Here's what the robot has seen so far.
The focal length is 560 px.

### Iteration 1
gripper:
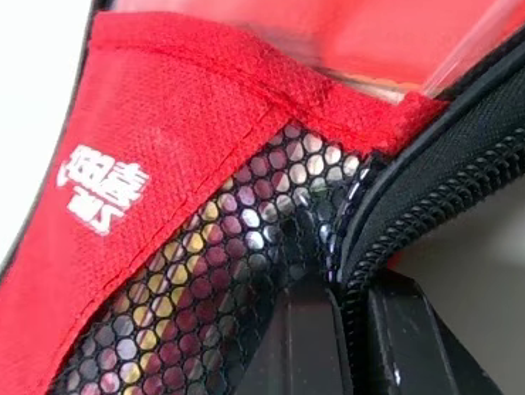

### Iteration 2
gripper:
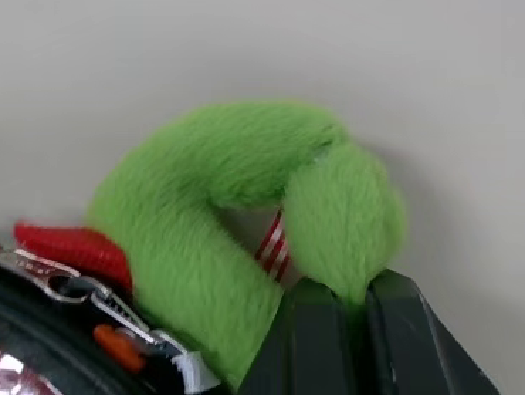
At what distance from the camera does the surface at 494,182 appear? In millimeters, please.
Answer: roughly 113 millimetres
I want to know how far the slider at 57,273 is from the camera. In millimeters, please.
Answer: roughly 96 millimetres
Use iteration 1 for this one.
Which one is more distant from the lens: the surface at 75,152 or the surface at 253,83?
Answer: the surface at 75,152
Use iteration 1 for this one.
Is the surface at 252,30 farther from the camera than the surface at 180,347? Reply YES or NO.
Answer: YES
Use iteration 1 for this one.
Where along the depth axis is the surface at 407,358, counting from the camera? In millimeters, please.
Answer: roughly 66 millimetres
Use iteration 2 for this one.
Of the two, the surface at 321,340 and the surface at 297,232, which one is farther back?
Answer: the surface at 297,232
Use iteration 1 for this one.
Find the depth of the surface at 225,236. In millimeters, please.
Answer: roughly 99 millimetres
